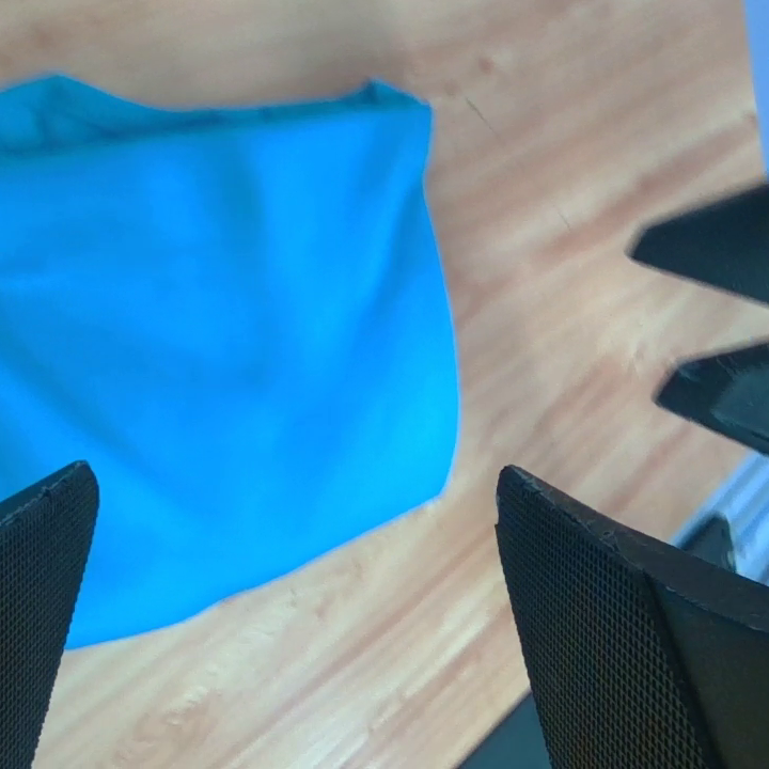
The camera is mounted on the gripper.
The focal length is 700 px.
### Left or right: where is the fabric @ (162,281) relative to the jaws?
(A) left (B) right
(A) left

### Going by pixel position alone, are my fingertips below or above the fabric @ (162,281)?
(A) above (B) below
(B) below

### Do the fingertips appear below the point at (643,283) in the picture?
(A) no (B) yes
(B) yes

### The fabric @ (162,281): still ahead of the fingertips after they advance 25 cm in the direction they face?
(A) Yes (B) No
(B) No

